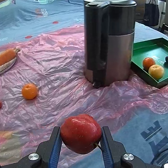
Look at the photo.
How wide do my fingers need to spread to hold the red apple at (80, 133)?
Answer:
~3.2 centimetres
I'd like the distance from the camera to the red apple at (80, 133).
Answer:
~10.1 centimetres
